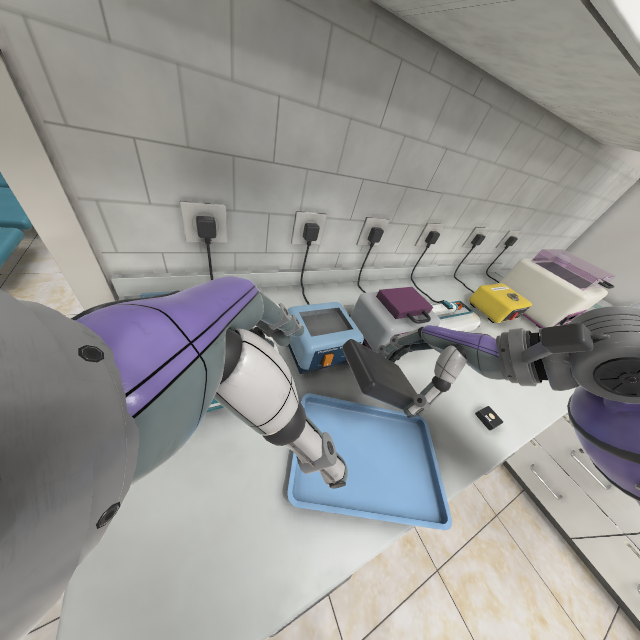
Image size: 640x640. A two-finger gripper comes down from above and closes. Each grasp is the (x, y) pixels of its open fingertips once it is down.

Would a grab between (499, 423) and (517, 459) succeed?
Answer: No

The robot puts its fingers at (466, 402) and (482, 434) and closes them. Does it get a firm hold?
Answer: No

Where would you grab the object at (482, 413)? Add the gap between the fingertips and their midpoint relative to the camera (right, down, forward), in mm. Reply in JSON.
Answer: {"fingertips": [[479, 403], [496, 435]], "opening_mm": 70, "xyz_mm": [366, 216, 504]}

